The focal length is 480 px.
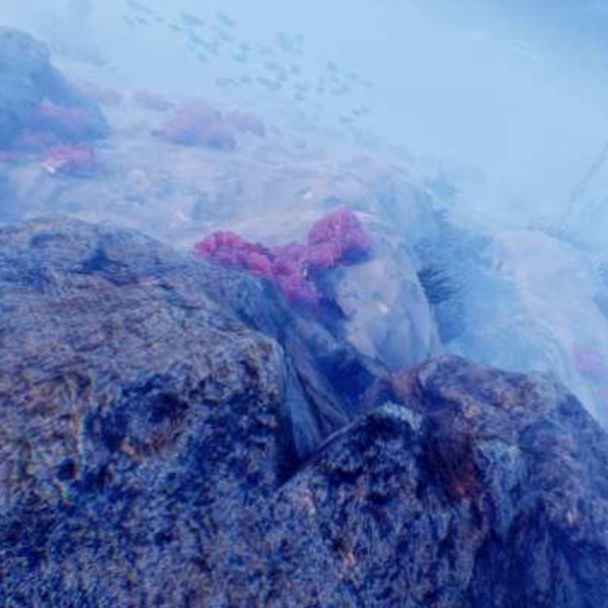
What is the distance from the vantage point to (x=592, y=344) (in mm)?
16760

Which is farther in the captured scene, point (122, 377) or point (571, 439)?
point (571, 439)

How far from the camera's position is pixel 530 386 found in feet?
19.3

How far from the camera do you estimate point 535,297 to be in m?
18.1

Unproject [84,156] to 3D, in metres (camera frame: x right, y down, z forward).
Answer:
(-5.31, -3.68, 12.38)

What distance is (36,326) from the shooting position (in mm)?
4678

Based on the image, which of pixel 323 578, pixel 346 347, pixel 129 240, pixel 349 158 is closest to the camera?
pixel 323 578

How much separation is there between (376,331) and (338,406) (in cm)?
279

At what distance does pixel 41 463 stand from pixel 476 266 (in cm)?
1805

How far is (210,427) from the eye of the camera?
3.72 m

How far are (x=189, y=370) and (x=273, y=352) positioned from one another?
0.65 metres

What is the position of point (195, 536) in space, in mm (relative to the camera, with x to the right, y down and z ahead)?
(-667, 1483, 3330)

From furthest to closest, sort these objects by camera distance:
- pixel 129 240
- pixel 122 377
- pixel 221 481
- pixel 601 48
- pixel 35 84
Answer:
pixel 601 48
pixel 35 84
pixel 129 240
pixel 122 377
pixel 221 481

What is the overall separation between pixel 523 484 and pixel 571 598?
4.01ft

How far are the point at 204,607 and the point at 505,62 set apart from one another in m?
61.8

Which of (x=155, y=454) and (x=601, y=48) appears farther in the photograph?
(x=601, y=48)

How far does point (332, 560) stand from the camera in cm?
339

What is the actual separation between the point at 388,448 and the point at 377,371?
3.69 meters

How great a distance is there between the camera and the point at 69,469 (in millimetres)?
3426

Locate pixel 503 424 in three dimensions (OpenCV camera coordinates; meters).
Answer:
(2.36, 1.40, 5.51)

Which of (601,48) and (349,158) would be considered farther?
(601,48)

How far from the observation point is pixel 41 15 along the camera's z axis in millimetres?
32561

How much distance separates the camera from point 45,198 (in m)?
11.3
